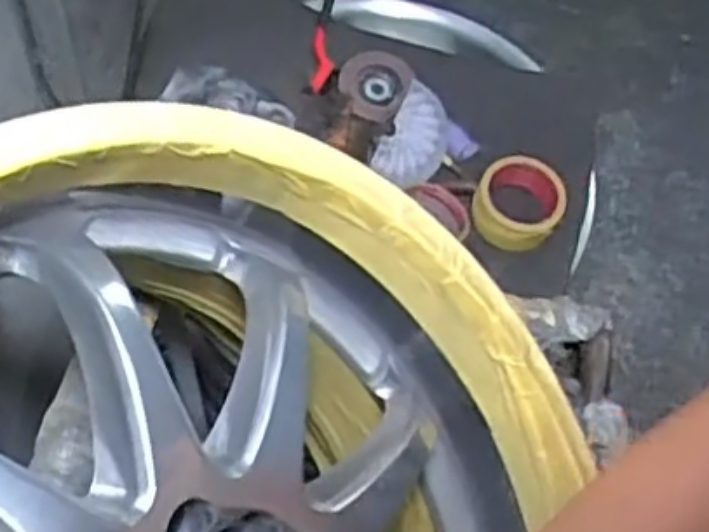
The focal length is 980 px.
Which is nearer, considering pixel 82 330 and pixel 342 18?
pixel 82 330

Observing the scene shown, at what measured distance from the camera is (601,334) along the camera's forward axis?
2.112 ft

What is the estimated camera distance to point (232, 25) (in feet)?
3.603

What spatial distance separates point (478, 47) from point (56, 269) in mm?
789

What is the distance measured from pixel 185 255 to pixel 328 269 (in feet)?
0.287

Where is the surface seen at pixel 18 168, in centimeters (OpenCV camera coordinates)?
(-13.3, -3.8, 37.8)

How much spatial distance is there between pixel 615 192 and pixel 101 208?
43.44 inches

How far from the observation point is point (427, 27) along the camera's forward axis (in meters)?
1.112

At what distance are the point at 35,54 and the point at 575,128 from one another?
2.906 ft

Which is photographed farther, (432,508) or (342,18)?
(342,18)

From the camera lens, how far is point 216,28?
110.0 centimetres

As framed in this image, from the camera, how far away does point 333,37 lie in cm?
107.4

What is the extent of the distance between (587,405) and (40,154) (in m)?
0.377

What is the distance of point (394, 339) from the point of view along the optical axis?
577mm

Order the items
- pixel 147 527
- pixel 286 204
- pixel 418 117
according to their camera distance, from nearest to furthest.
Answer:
pixel 147 527 → pixel 286 204 → pixel 418 117

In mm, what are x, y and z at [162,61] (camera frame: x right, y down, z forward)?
(-224, -238, 1121)

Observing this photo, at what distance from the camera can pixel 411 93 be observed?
3.321 feet

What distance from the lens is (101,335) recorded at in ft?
1.376

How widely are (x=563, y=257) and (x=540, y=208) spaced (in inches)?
2.47

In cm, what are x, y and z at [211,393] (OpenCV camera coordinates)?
(-12.6, 11.1, 86.7)

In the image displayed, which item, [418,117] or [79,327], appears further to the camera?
[418,117]

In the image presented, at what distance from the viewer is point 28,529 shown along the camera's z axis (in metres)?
0.369

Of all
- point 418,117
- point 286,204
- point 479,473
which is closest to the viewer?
point 286,204
